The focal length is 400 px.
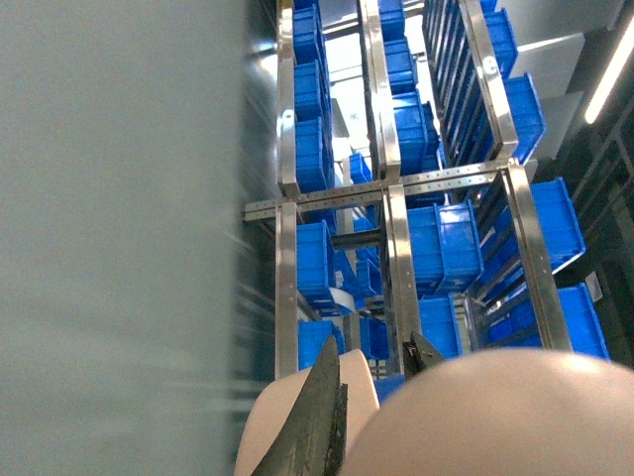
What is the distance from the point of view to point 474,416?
0.062 m

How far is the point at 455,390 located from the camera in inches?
2.67

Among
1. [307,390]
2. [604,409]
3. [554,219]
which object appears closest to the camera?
[604,409]

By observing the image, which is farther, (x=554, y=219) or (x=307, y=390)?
(x=554, y=219)

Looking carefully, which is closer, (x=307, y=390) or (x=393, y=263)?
(x=307, y=390)

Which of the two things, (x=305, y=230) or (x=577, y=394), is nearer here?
(x=577, y=394)

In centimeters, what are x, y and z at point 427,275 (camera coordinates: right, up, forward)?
(43.4, -12.2, 174.3)

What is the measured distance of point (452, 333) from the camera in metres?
1.618

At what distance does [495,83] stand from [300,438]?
7.118 ft

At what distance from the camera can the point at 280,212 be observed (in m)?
2.007

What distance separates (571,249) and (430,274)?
22.31 inches

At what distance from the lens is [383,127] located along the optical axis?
1933mm

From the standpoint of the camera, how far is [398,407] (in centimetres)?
7.2

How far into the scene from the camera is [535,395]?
0.062 metres

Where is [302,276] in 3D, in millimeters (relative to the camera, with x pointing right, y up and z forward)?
(-119, -135, 1870)

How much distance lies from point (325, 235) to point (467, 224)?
65.1 centimetres

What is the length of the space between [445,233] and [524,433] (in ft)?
5.947

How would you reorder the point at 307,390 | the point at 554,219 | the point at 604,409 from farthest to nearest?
the point at 554,219 > the point at 307,390 > the point at 604,409

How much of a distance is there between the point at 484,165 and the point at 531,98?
1.224ft

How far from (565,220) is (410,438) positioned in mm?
1878

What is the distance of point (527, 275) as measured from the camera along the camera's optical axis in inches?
63.55

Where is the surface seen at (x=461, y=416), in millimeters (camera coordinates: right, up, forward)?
(21, -27, 63)

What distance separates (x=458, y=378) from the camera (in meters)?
0.070
